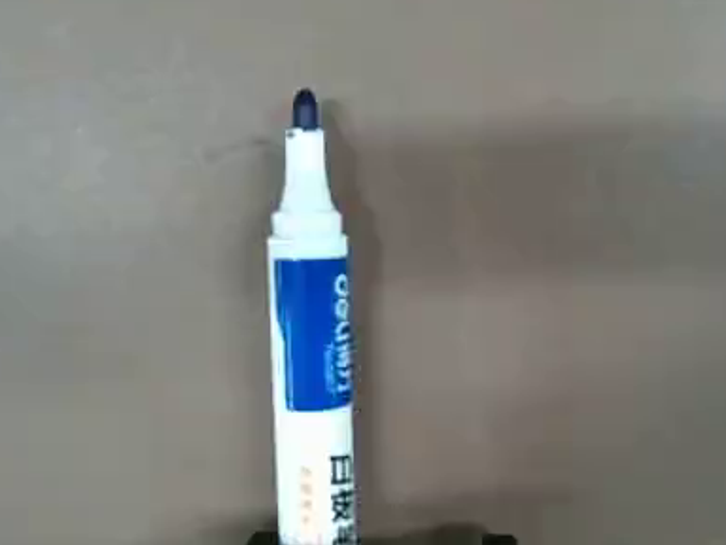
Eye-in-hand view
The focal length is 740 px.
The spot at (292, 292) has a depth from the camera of 13.1 cm.
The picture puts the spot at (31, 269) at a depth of 15.6 cm.
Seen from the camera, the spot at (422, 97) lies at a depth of 14.7 cm.
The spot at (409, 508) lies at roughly 15.6 cm from the camera.
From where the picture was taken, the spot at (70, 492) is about 16.1 cm away.
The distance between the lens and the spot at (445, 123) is 14.7 cm.
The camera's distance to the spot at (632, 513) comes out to 15.3 cm.
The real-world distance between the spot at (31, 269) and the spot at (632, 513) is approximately 13.7 cm.
